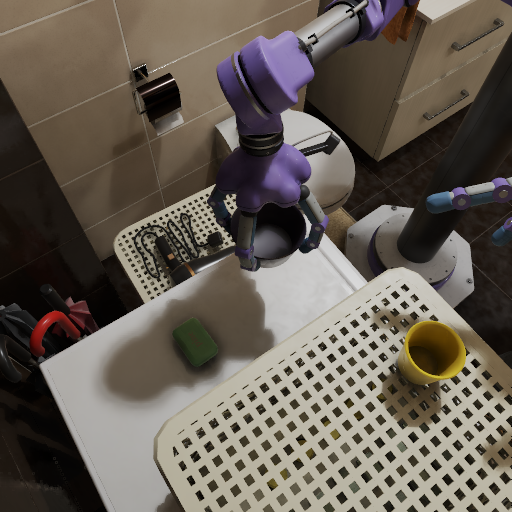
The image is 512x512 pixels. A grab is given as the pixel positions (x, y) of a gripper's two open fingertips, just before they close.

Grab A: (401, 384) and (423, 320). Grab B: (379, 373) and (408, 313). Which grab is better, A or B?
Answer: A

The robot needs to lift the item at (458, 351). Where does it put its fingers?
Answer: [[393, 334], [448, 392]]

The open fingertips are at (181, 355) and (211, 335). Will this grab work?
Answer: Yes

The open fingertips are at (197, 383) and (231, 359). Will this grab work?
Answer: No

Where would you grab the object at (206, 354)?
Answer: [[178, 356], [212, 332]]

